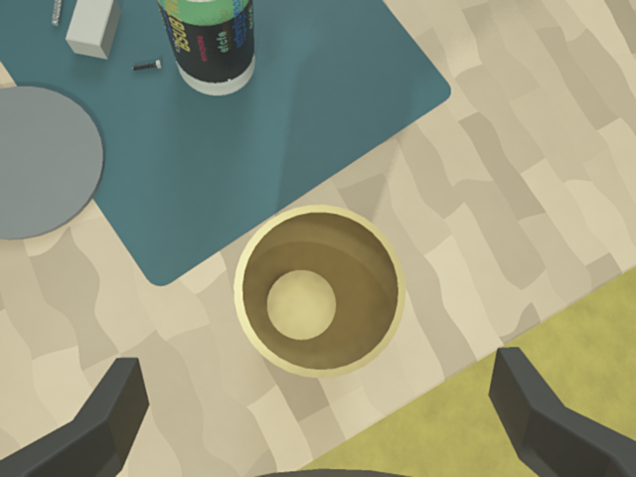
range the block near x=93, y=27 to the cup near x=319, y=291 (metres): 0.215
Euclidean the bolt near x=147, y=66–the coaster near x=45, y=161 (metres): 0.087
further back: the bolt near x=147, y=66 or the spot at x=426, y=442: spot at x=426, y=442
the cup near x=319, y=291 range from camera (metres): 0.276
the spot at x=598, y=92 or the coaster near x=45, y=161 farther away: spot at x=598, y=92
est. distance the spot at x=504, y=461 to the spot at x=210, y=331 (metres): 1.103
depth reading for the block near x=93, y=27 (metres): 0.282
